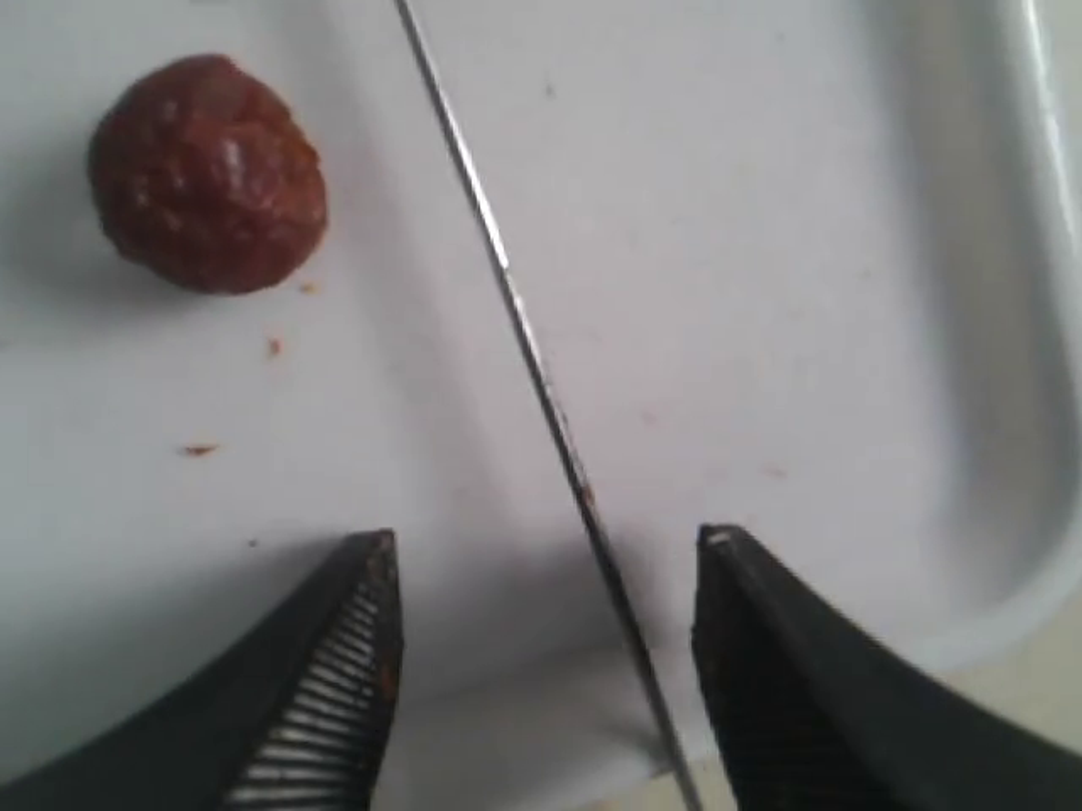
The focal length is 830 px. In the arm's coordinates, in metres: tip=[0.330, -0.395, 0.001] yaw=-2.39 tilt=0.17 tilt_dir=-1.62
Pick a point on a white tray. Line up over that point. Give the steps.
White tray: at (786, 215)
Going straight down, the gripper lands at: (544, 572)
Offset right in the picture ≈ 0.035 m
Offset up in the picture ≈ 0.052 m
Picture right, in the arm's axes = (cos(yaw), sin(yaw)) = (cos(-2.39), sin(-2.39)) = (-0.731, -0.683)
Picture up, in the arm's axes = (-sin(yaw), cos(yaw)) = (0.683, -0.731)
Move = offset right * picture right + offset up * picture up = 0.035 * (-0.731, -0.683) + 0.052 * (0.683, -0.731) = (0.010, -0.062) m
Target = tip + move = (0.330, -0.395) + (0.010, -0.062) = (0.340, -0.457) m
Distance to move = sqrt(0.010^2 + (-0.062)^2) = 0.063 m
Lined up before the move (within 0.02 m)? 0.063 >= 0.02, so no
